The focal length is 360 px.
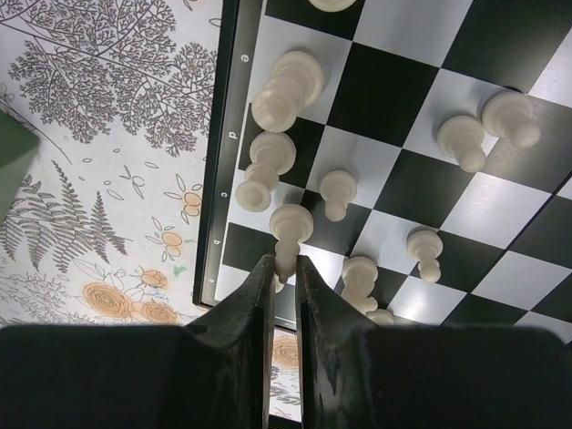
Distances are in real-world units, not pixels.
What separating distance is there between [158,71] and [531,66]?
14.4 cm

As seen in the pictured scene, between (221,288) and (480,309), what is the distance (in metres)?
0.143

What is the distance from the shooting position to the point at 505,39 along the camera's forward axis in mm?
114

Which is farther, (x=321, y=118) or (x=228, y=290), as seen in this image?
(x=228, y=290)

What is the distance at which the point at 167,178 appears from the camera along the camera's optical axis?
19.2cm

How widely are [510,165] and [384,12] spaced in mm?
75

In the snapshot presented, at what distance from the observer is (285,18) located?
0.122 meters

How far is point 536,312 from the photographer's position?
179 mm

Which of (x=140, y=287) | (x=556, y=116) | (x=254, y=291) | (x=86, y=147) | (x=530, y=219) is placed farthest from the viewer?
(x=140, y=287)

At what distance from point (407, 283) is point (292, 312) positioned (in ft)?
0.231

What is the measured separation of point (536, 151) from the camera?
13.3cm

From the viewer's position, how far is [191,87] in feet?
0.525

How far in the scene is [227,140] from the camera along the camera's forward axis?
0.504 feet

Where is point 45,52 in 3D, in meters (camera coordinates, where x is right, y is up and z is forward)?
(-0.110, 0.074, 0.163)

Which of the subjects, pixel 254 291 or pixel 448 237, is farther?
pixel 448 237

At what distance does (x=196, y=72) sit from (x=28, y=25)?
0.252 feet

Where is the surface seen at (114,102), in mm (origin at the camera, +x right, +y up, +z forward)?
(-83, 54, 171)

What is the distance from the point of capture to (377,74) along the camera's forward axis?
12.7 cm

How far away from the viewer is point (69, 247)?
0.241 meters

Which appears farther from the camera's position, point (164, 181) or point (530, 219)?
point (164, 181)

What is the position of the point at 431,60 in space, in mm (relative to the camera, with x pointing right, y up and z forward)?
(50, 53, 121)

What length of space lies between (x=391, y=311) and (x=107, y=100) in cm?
18.3

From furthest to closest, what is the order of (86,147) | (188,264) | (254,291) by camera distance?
(188,264)
(86,147)
(254,291)
